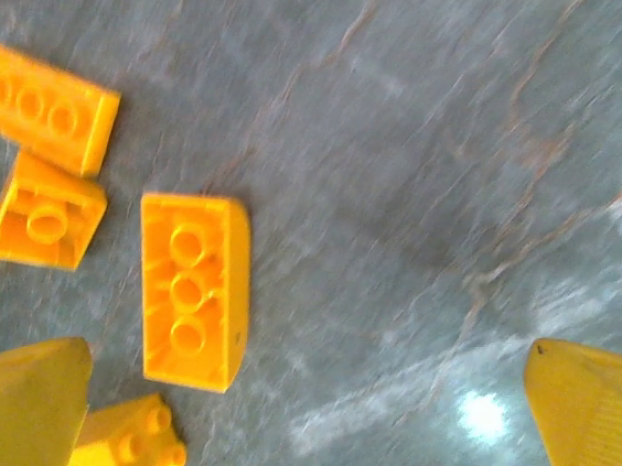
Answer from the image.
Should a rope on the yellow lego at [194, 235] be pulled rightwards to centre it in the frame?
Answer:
yes
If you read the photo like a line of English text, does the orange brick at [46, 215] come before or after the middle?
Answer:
before
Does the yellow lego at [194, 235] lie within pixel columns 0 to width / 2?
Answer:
yes
